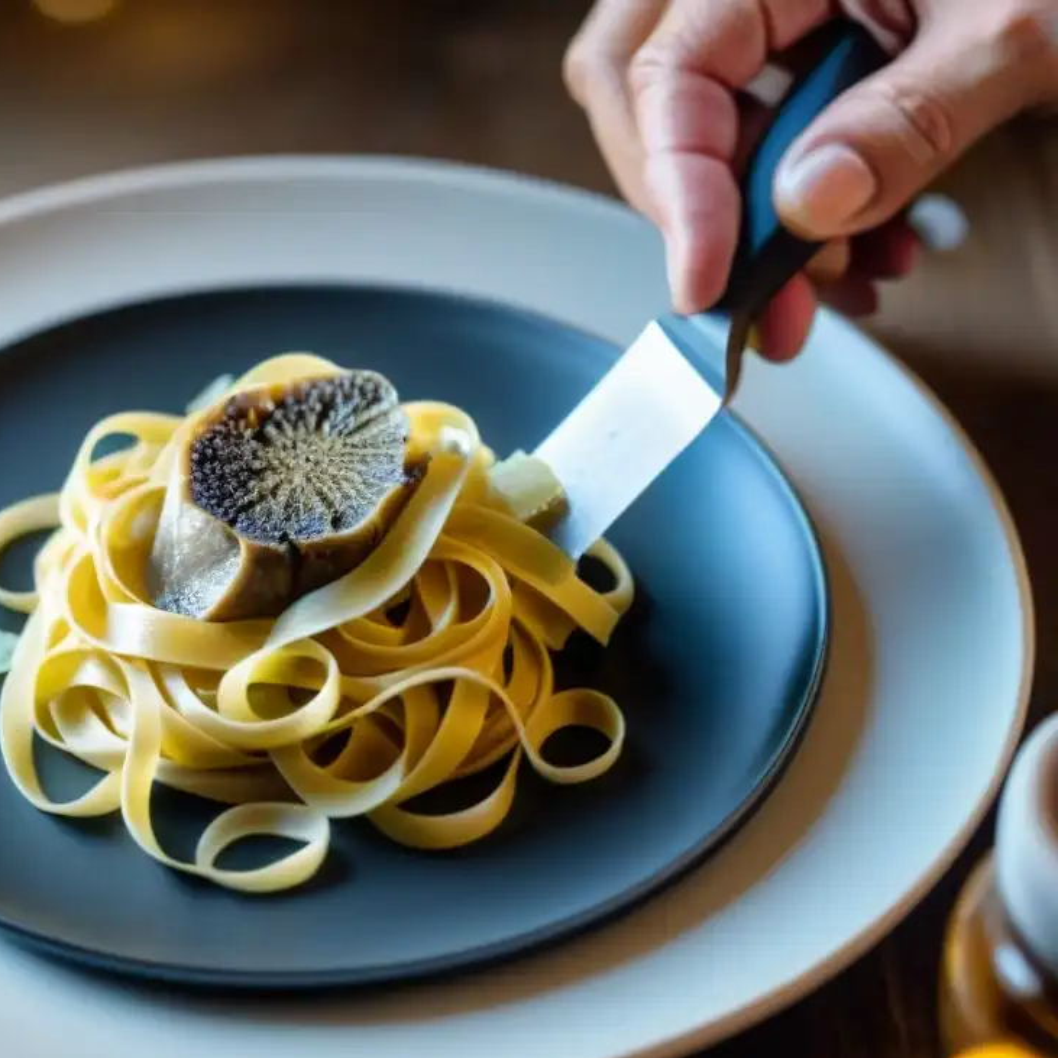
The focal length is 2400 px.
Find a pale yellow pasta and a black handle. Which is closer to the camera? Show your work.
Pale yellow pasta: at (295, 659), depth ≈ 44.7 cm
Black handle: at (789, 122), depth ≈ 49.8 cm
Compare the depths: 44.7 < 49.8
Closer to the camera: pale yellow pasta
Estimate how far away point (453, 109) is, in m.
0.650
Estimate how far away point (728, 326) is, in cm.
47.3
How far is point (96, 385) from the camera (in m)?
0.519
